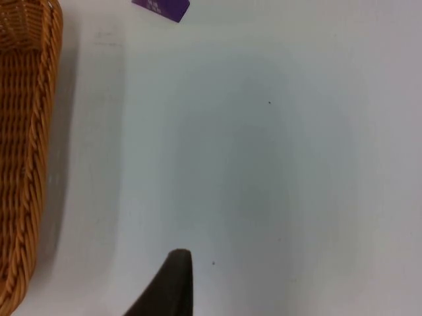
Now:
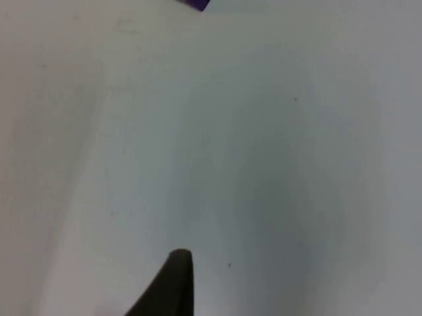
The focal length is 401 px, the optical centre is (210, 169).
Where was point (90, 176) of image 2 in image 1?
[78, 187]
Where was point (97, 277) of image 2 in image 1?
[90, 286]
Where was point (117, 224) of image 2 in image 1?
[107, 233]
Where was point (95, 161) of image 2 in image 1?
[82, 172]
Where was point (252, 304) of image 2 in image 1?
[244, 302]
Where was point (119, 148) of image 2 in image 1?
[105, 158]
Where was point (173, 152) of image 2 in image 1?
[159, 159]
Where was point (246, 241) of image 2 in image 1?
[234, 241]
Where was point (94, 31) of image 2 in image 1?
[75, 47]
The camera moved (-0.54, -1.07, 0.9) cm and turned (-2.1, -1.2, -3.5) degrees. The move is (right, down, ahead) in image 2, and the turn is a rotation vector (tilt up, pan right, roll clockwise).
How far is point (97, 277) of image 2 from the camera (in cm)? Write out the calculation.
Same point in image 1: (90, 286)
Lens distortion: small
Corrected for the turn = (90, 286) rotated by (2.1, 1.2, 3.5) degrees = (94, 262)
Parallax in y = 262 - 277 = -15 px
Pixels from centre = 262 - 169 = 93 px
Depth = (focal length × move down - pixels from centre × move ahead) / parallax = (401 × (-1.07) - 93 × 0.9) / (-15) = (-429.07 - 83.7) / (-15) = -512.77 / (-15) = 34.2 cm
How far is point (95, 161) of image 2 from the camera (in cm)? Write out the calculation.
Same point in image 1: (82, 172)
Lens distortion: small
Corrected for the turn = (82, 172) rotated by (2.1, 1.2, 3.5) degrees = (92, 150)
Parallax in y = 150 - 161 = -11 px
Pixels from centre = 150 - 169 = -19 px
Depth = (focal length × move down - pixels from centre × move ahead) / parallax = (401 × (-1.07) - (-19) × 0.9) / (-11) = (-429.07 - (-17.1)) / (-11) = -411.97 / (-11) = 37.5 cm
